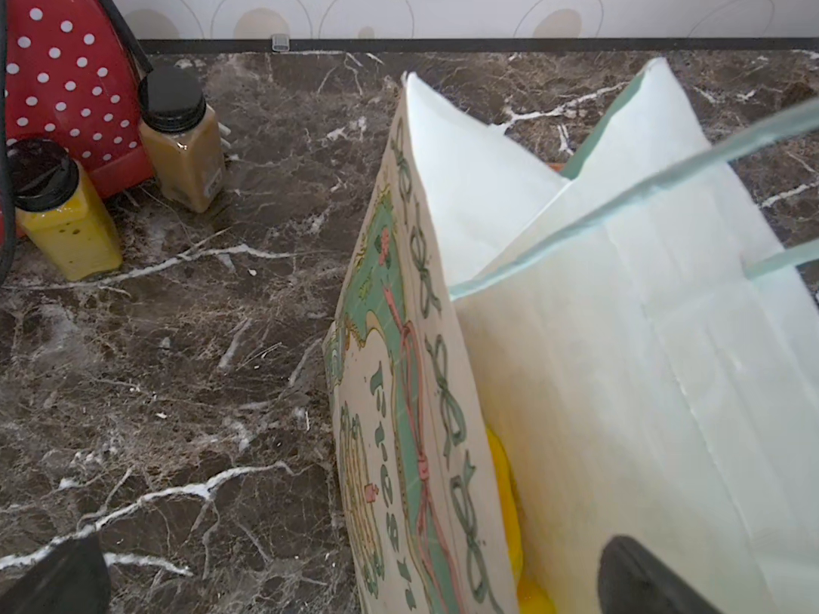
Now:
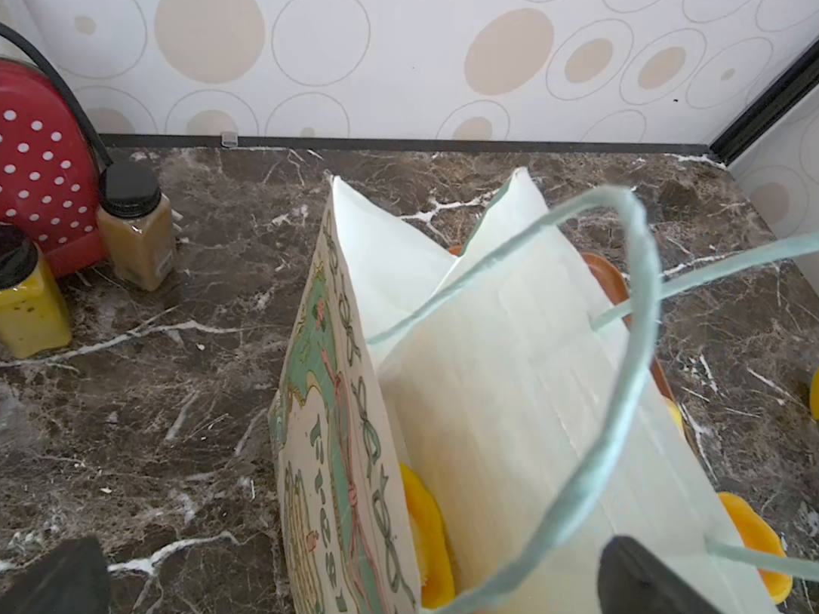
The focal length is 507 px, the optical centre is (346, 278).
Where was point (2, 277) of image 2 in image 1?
[44, 197]
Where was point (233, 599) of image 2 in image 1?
[288, 527]
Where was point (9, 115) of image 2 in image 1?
[35, 14]
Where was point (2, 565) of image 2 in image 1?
[65, 482]
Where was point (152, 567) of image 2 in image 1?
[207, 492]
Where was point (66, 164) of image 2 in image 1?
[102, 72]
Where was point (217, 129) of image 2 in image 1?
[267, 31]
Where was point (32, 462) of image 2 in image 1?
[89, 385]
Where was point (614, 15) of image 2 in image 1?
out of view
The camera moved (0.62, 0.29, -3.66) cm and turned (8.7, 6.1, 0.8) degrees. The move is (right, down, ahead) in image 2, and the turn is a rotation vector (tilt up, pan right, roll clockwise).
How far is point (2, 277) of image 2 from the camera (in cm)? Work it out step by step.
Match in image 1: (44, 197)
Lens distortion: small
With the camera's turn undone = (44, 197) rotated by (-8.7, -6.1, -0.8) degrees = (-31, 277)
Shift in x = -31 - 2 = -33 px
Pixels from centre = -31 - 346 = -377 px
Depth = (focal length * move right - pixels from centre * move ahead) / shift = (507 * 0.62 - (-377) * (-3.66)) / (-33) = (314.34 - 1379.82) / (-33) = -1065.48 / (-33) = 32.3 cm
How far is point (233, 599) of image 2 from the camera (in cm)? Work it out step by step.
Match in image 1: (288, 527)
Lens distortion: small, but non-square pixels can throw off triangulation
Estimated depth ~ 34.4 cm
